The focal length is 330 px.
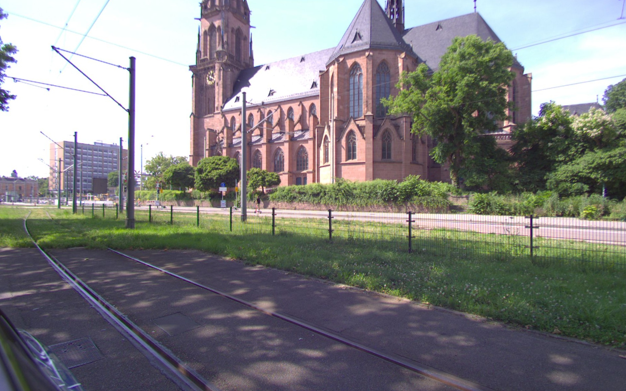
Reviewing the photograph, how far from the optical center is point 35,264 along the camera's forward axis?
731 centimetres

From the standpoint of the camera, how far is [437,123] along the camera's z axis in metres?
32.2

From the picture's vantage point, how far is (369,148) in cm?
4129

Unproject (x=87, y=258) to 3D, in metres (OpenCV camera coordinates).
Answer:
(-5.60, 1.53, 8.08)

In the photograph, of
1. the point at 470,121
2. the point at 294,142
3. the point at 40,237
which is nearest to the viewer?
the point at 40,237

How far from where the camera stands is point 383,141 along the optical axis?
4211cm

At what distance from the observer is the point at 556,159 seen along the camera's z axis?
2925 centimetres

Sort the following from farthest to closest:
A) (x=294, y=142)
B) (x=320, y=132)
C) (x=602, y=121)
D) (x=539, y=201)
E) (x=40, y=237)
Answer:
(x=294, y=142) → (x=320, y=132) → (x=539, y=201) → (x=602, y=121) → (x=40, y=237)

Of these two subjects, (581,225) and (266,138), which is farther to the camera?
(266,138)

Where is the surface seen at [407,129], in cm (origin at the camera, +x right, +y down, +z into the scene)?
(1203, -814, 4199)

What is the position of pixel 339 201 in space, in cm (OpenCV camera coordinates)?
(293, 60, 3648)

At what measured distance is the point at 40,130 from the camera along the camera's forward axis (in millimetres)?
25821

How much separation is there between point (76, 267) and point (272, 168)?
5553cm

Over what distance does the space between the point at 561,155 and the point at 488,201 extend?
749cm

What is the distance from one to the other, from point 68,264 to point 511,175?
3522 centimetres

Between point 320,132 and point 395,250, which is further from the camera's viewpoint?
point 320,132

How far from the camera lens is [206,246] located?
29.2 feet

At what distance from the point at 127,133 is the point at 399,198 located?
24203 millimetres

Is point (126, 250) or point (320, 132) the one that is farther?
point (320, 132)

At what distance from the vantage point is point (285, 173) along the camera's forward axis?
58561mm

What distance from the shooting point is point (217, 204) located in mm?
51472

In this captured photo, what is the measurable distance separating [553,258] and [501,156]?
32.1 metres

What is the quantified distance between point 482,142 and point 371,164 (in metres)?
12.6
